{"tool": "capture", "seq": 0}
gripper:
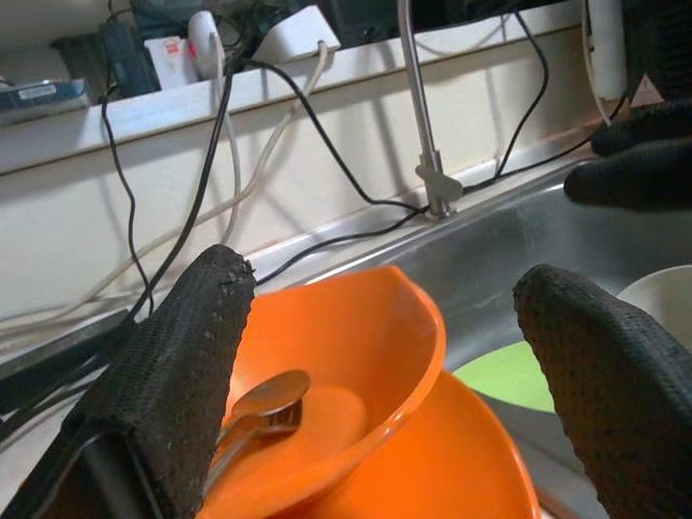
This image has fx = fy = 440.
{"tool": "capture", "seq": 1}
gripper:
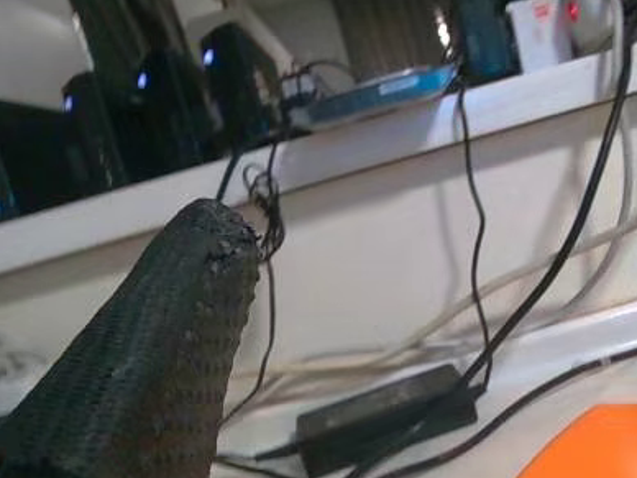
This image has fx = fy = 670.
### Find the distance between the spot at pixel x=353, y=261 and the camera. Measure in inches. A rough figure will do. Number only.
21

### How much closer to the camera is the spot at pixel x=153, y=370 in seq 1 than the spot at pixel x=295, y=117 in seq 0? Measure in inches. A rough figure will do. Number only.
18

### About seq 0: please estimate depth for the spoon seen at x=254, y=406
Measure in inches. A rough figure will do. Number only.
10

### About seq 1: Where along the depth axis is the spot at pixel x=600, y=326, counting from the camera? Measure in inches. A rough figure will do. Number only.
20

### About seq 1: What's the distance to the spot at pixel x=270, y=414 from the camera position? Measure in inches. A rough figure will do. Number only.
22

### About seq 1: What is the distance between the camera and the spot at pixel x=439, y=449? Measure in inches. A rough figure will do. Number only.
18

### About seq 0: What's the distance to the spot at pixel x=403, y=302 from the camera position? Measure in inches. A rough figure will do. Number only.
10

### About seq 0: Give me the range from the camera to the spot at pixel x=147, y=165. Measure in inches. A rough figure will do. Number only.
18

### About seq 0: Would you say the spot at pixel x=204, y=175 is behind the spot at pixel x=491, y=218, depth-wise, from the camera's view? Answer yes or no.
no

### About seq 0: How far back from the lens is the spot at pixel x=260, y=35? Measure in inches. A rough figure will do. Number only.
20

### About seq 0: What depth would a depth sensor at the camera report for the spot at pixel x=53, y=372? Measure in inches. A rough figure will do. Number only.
16

